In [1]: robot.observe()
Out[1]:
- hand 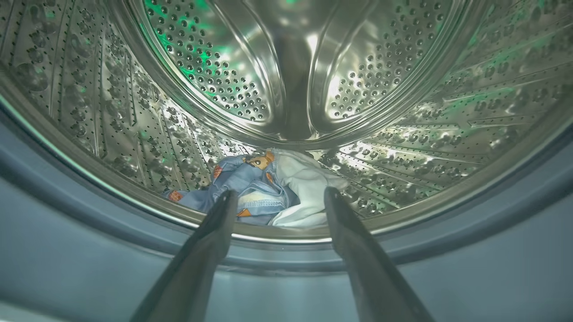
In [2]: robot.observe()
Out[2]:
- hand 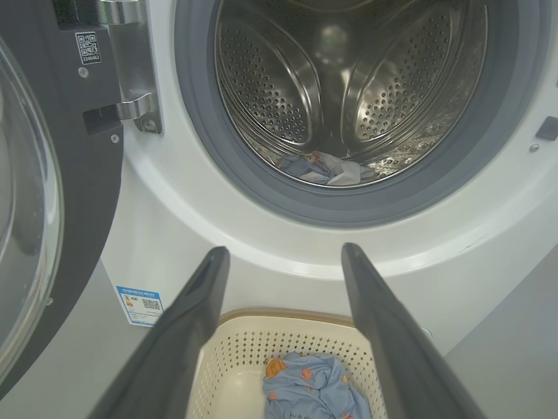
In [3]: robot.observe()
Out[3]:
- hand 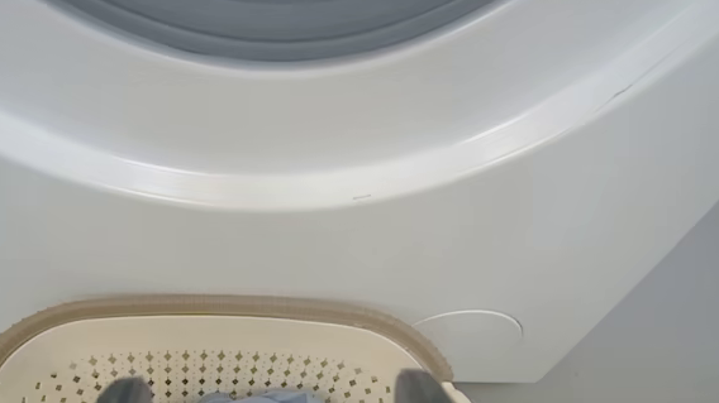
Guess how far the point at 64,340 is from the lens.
The depth of the point at 64,340 is 35.9 cm.
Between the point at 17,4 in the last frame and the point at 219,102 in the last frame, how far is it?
distance from the point at 219,102 in the last frame to the point at 17,4 in the last frame is roughly 9.7 cm
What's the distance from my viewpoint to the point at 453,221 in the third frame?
The camera is separated from the point at 453,221 in the third frame by 37.0 cm.
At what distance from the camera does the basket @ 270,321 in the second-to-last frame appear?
The distance between the lens and the basket @ 270,321 in the second-to-last frame is 43.2 cm.
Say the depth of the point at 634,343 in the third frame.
Measured from the camera, the point at 634,343 in the third frame is 63.7 cm away.
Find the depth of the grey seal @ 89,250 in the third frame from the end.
The camera sees the grey seal @ 89,250 in the third frame from the end at a depth of 13.0 cm.
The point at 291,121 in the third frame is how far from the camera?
The camera is separated from the point at 291,121 in the third frame by 32.1 cm.
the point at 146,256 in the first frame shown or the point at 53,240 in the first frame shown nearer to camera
Looking at the point at 146,256 in the first frame shown and the point at 53,240 in the first frame shown, what sits nearer the lens is the point at 53,240 in the first frame shown.
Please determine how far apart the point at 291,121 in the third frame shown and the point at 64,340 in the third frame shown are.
The straight-line distance between the point at 291,121 in the third frame shown and the point at 64,340 in the third frame shown is 19.7 cm.
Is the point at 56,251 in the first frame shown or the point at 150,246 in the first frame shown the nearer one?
For the point at 56,251 in the first frame shown versus the point at 150,246 in the first frame shown, closer to the camera is the point at 56,251 in the first frame shown.
